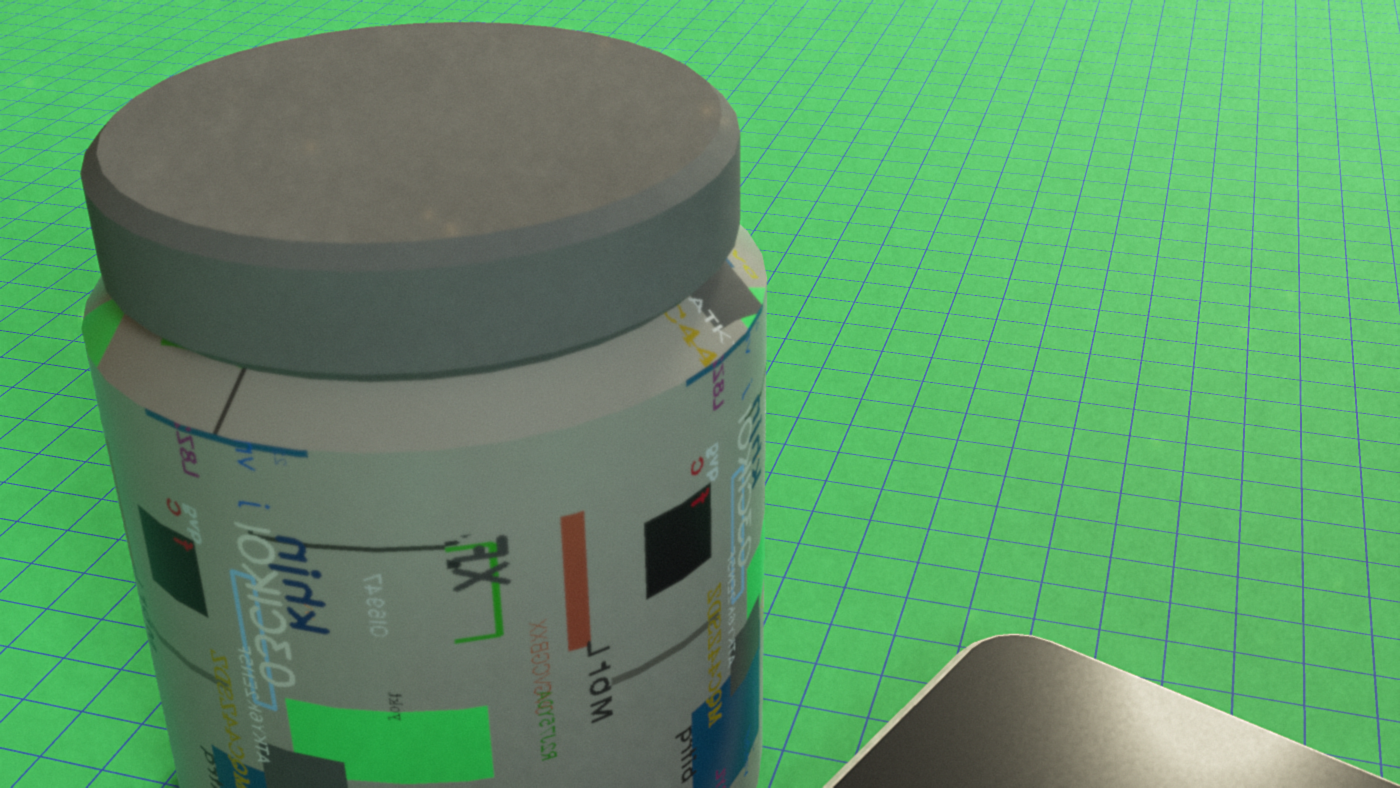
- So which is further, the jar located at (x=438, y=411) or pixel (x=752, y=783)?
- Of the jar located at (x=438, y=411) and pixel (x=752, y=783), the one farther from the camera is pixel (x=752, y=783).
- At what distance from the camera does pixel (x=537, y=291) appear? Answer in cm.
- The range from the camera to pixel (x=537, y=291) is 16.5 centimeters.
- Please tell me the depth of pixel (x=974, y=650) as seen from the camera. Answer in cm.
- The camera's distance to pixel (x=974, y=650) comes out to 24.9 centimeters.
